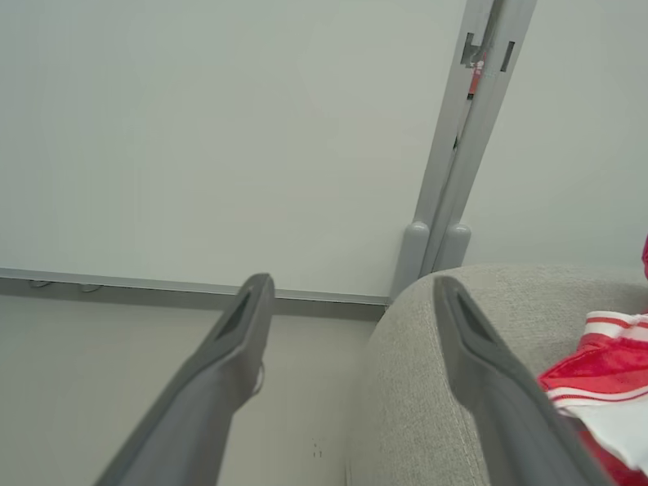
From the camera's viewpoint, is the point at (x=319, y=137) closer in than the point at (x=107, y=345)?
yes
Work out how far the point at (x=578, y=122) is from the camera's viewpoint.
approximately 528 millimeters
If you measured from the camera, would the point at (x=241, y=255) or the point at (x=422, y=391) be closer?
the point at (x=422, y=391)
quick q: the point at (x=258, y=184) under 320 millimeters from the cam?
no
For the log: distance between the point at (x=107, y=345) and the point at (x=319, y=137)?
approximately 475 millimeters
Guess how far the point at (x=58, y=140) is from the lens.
approximately 549 millimeters
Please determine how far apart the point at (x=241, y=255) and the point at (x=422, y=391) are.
approximately 433 millimeters
